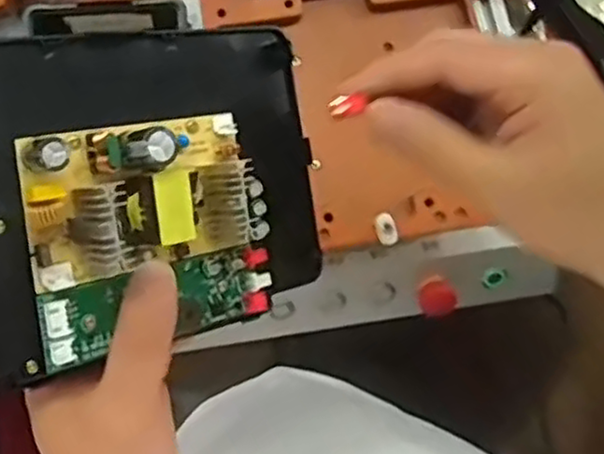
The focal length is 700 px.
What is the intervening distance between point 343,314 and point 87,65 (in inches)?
13.14

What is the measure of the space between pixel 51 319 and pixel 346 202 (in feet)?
0.88

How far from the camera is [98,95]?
285 millimetres

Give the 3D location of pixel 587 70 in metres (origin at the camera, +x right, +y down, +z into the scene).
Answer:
(0.116, -0.065, 0.297)

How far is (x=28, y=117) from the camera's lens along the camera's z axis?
10.33 inches

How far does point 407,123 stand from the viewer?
11.82 inches

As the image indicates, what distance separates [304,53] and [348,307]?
19.8cm

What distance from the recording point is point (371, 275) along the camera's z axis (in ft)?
1.84

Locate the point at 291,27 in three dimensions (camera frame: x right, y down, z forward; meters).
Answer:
(-0.008, -0.148, 0.508)

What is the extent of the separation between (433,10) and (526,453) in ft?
2.17

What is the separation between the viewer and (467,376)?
1040 millimetres

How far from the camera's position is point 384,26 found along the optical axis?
20.50 inches

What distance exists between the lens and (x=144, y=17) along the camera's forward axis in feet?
1.67

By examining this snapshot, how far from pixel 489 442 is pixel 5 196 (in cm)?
88.7

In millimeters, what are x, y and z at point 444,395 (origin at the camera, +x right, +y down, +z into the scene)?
(196, 231, 1065)

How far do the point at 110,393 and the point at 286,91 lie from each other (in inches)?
6.42

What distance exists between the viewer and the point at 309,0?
1.666 feet

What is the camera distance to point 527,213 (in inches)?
11.75
